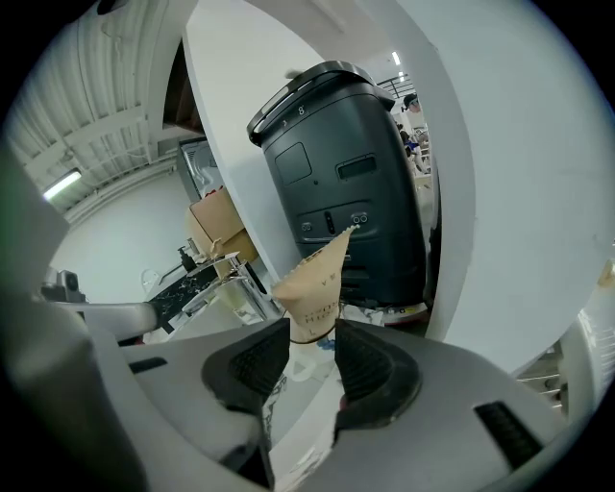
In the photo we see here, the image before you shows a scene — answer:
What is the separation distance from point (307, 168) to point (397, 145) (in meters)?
0.303

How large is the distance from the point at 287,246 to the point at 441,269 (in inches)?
30.86

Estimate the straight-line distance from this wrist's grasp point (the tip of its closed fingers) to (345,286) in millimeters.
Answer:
586

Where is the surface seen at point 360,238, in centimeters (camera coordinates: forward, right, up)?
(49.7, 18.2, 2.8)

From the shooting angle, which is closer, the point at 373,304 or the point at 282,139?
the point at 282,139

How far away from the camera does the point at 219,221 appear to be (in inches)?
27.45

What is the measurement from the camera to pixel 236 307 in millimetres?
379

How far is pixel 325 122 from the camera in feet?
1.190

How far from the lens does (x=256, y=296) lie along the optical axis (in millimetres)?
267

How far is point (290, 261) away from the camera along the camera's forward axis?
3.057 ft

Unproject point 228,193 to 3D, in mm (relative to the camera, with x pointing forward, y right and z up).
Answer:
(731, -460, 301)

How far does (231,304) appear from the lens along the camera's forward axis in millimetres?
376

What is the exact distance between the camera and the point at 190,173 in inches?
44.11

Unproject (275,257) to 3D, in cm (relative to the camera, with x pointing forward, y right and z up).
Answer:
(84.4, -20.3, -6.1)

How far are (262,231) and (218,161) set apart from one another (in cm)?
45.0

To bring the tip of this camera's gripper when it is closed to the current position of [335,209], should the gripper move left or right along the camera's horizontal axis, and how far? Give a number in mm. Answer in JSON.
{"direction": "right", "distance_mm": 100}

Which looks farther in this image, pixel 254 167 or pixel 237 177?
pixel 254 167

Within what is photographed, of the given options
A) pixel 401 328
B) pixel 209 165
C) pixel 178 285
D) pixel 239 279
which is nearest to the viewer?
pixel 239 279

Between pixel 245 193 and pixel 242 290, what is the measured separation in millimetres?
609

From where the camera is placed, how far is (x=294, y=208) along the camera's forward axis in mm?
604

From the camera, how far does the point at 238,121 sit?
0.627 metres

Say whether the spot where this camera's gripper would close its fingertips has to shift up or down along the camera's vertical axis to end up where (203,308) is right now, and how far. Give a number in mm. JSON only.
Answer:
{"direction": "down", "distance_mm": 134}

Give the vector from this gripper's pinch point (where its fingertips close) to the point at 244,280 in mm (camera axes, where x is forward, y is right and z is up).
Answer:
(146, -114, -9)

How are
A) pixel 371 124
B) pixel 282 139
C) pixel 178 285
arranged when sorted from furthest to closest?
pixel 178 285, pixel 282 139, pixel 371 124

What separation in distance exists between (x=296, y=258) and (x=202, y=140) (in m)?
1.645

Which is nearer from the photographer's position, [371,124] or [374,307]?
[371,124]

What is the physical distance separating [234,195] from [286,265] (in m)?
0.511
